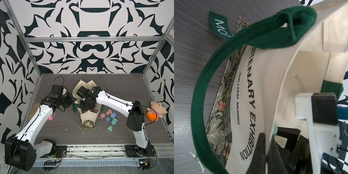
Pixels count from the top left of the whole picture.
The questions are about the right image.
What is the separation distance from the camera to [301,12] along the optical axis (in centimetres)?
7.8

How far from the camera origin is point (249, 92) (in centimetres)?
11.4

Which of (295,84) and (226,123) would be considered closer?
(295,84)

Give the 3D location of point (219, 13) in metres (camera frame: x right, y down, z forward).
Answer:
(-0.089, -0.149, 0.209)

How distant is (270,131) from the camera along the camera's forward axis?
0.080 meters

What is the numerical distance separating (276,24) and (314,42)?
103 millimetres

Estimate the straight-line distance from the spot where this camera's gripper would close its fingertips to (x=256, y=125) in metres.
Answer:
0.014

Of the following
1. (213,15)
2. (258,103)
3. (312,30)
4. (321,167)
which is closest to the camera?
(312,30)

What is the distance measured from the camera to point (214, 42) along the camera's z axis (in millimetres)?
214

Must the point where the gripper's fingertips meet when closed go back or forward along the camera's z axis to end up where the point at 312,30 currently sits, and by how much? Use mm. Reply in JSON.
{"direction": "back", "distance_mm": 17}

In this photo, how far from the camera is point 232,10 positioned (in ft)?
0.747

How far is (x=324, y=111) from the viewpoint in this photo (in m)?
0.101

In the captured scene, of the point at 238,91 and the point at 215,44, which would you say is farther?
the point at 215,44

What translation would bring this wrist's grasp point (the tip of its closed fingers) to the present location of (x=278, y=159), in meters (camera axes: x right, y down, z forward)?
(0.009, -0.004, -0.032)

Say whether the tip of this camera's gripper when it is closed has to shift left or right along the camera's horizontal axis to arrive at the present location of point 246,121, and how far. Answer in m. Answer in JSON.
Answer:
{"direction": "left", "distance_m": 0.019}

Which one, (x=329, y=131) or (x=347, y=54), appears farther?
(x=347, y=54)

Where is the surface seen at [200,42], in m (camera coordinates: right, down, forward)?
(-0.121, -0.084, 0.195)

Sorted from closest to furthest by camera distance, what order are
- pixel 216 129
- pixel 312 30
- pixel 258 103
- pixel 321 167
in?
pixel 312 30 < pixel 258 103 < pixel 321 167 < pixel 216 129

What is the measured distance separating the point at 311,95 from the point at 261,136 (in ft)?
0.228

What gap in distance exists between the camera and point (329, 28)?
130 mm

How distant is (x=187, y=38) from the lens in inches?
7.06

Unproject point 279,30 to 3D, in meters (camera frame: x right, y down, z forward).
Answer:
(0.016, -0.047, 0.084)

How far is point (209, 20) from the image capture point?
19.9 cm

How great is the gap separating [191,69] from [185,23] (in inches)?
2.99

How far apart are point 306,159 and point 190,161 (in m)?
0.252

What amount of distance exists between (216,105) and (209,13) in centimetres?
18.7
